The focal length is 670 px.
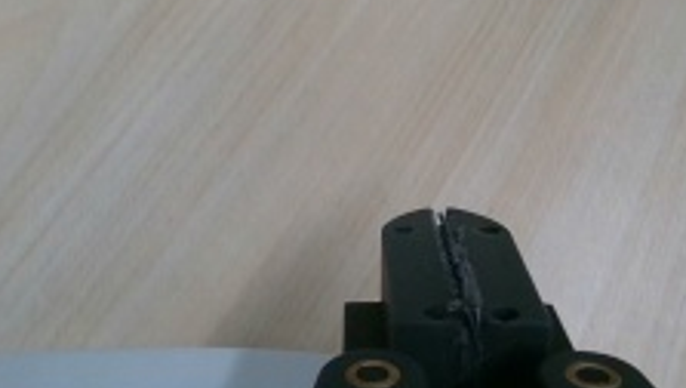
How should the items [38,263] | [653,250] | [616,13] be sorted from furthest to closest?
1. [616,13]
2. [653,250]
3. [38,263]

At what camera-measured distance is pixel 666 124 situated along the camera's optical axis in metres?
0.162

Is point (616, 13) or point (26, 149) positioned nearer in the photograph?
point (26, 149)

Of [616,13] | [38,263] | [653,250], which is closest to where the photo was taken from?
[38,263]

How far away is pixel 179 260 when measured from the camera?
0.130 meters

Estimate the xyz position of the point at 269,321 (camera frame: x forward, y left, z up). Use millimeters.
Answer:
(128, 14, -25)

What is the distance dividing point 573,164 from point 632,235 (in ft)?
0.069

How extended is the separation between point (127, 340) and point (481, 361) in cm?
7.2

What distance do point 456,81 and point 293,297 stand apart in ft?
0.212

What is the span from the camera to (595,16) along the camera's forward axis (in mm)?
172

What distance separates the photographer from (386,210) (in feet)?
0.464

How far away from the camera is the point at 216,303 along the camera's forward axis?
128 mm

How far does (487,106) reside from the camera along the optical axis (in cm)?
15.6

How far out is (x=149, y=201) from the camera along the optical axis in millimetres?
134

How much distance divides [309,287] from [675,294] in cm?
8.2

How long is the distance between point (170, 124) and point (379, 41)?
5.2 centimetres

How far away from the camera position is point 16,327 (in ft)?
0.397

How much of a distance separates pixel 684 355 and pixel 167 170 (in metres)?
0.116

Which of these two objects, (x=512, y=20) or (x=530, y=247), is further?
(x=512, y=20)

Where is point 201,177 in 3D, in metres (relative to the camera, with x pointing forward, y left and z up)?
(0.138, 0.029, 0.003)

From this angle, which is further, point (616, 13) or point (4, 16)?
point (616, 13)

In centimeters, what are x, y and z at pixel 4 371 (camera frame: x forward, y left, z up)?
(11.7, 5.9, -3.1)

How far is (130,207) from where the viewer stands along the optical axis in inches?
5.23
